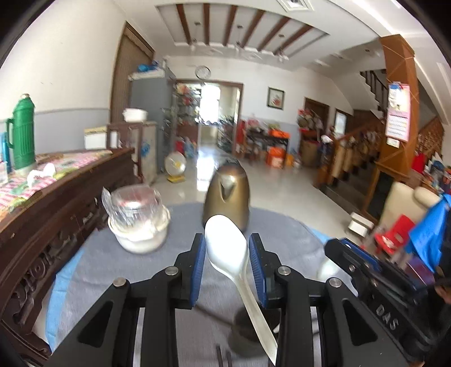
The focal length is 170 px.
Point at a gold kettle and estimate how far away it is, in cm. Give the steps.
Pixel: (228, 194)
Edge pixels: (206, 192), (250, 197)
Size in the image = √((250 - 206)² + (197 - 192)²) = 44 px
Actual size ≈ 12.5 cm
Depth = focal length · actual size / size in the image = 170 · 12.5 / 44 = 48.3 cm
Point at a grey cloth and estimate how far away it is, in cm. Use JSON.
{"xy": [118, 271], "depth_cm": 32.1}
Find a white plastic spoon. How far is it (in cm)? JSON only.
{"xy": [228, 248], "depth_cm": 11.7}
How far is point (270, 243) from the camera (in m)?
0.49
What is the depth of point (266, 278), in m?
0.07
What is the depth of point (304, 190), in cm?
262.3
